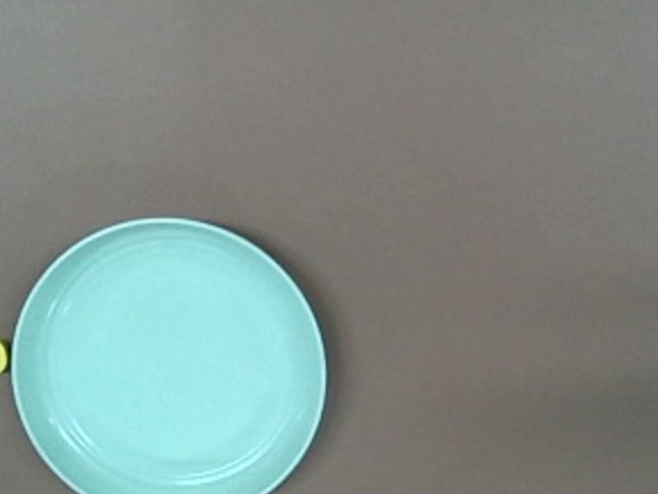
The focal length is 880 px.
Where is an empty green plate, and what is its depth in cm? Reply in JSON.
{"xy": [169, 369], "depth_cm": 57.3}
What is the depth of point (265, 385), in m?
0.573
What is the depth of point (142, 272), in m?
0.562
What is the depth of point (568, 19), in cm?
53.9
